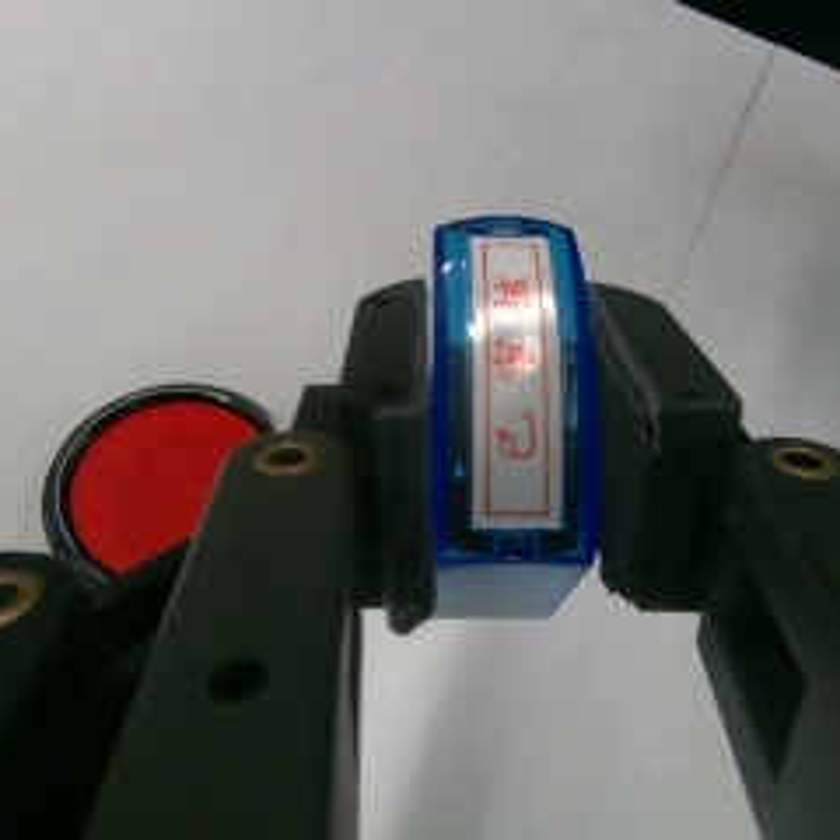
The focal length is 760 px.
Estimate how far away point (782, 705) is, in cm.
7.3
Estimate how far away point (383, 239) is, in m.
0.287
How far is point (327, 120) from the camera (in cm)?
31.7
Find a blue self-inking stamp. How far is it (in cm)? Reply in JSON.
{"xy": [516, 460], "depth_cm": 9.9}
